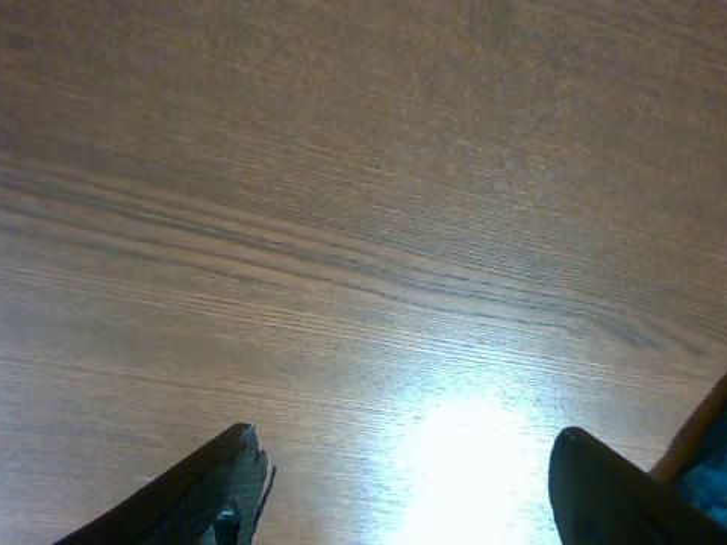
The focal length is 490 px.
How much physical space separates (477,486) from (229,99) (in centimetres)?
27.8

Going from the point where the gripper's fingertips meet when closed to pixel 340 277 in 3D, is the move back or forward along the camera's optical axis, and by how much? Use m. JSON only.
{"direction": "forward", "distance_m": 0.180}

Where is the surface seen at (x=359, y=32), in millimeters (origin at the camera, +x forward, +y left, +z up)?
(242, 1, 119)

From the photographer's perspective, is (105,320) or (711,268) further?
(711,268)

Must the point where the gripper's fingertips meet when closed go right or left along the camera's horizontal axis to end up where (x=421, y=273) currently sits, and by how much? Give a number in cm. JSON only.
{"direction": "right", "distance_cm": 2.6}

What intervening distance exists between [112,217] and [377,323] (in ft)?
0.48

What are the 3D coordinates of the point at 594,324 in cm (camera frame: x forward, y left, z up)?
(29.6, -14.5, -3.3)

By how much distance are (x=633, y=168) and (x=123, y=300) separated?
0.29 metres

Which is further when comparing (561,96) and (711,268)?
(711,268)

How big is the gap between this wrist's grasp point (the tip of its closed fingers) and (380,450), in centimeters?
22.5

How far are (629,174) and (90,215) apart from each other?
292 mm

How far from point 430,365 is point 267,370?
95 mm

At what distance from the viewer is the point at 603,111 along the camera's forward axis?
262 millimetres

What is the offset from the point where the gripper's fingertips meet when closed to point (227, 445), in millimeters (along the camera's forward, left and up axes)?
(-10, 30, 6)

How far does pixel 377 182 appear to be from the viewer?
26.2 cm

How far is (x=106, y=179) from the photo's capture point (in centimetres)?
25.1

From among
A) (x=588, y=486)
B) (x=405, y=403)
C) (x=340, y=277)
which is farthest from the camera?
(x=405, y=403)

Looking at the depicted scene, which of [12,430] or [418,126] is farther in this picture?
[12,430]

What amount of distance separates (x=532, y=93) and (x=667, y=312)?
166mm

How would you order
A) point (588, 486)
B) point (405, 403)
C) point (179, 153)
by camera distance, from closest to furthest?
point (588, 486)
point (179, 153)
point (405, 403)

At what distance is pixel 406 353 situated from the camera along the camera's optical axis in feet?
0.95

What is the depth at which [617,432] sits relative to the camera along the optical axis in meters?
0.32

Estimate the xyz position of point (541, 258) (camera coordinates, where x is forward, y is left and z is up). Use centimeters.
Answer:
(28.1, -10.5, 0.8)

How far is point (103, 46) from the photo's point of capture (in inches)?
9.29

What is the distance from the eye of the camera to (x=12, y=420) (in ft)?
0.92

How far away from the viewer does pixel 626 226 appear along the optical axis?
0.922 ft

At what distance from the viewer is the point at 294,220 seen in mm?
264
